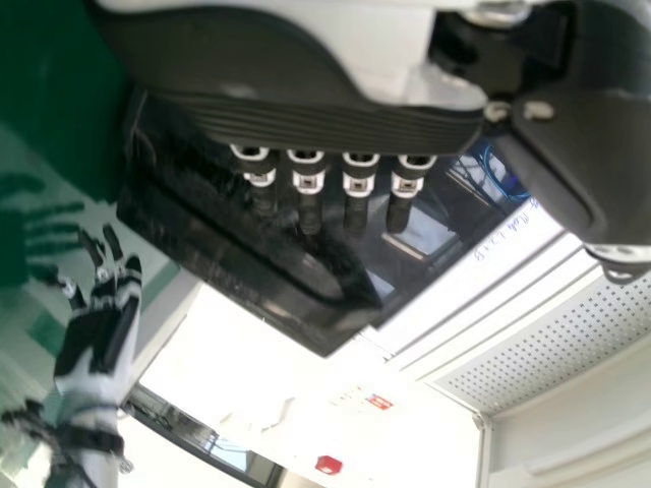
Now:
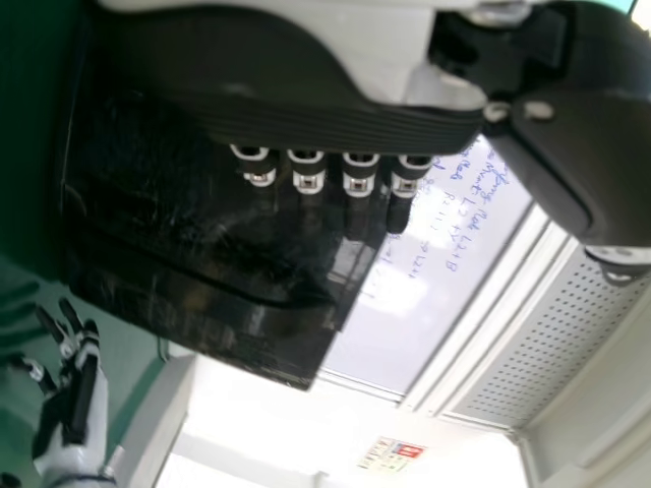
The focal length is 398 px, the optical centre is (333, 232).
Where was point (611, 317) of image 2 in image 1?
[605, 349]
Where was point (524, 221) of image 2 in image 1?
[560, 237]
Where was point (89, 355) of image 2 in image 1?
[131, 296]
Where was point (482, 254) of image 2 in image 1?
[511, 254]
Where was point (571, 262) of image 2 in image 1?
[588, 288]
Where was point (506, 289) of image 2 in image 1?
[521, 292]
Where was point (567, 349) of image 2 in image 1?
[555, 362]
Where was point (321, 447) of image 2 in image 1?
[302, 377]
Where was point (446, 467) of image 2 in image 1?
[409, 427]
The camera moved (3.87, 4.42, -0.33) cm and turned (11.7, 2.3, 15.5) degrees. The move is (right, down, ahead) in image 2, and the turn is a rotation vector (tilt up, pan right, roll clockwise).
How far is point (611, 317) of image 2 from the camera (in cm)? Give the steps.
In image 1: (605, 349)
Lens distortion: too large to triangulate
Depth ≈ 57.3 cm
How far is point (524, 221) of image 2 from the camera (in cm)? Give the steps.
In image 1: (560, 237)
Lens distortion: too large to triangulate
Depth ≈ 53.4 cm
